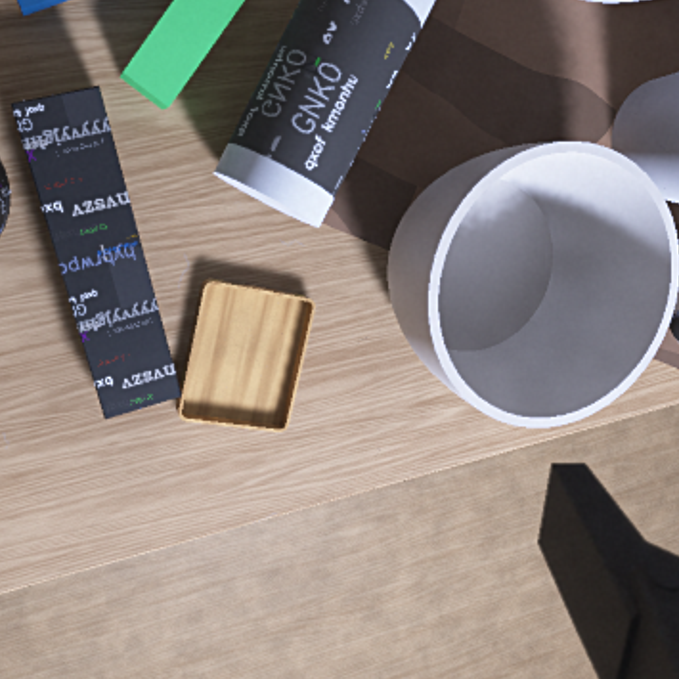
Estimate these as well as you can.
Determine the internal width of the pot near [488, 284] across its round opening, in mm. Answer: 127
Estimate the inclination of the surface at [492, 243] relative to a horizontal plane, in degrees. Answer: 0
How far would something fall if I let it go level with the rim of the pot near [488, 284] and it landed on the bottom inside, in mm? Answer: 76
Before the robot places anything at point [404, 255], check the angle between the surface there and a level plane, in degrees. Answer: 81
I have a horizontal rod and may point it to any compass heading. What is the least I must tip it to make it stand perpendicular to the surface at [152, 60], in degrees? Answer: 90
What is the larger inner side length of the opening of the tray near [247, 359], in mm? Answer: 72
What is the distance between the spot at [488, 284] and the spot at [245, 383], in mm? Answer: 151
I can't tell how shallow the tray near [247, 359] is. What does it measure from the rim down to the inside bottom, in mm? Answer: 8
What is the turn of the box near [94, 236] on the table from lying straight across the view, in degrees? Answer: 79
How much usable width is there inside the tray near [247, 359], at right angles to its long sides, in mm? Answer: 58
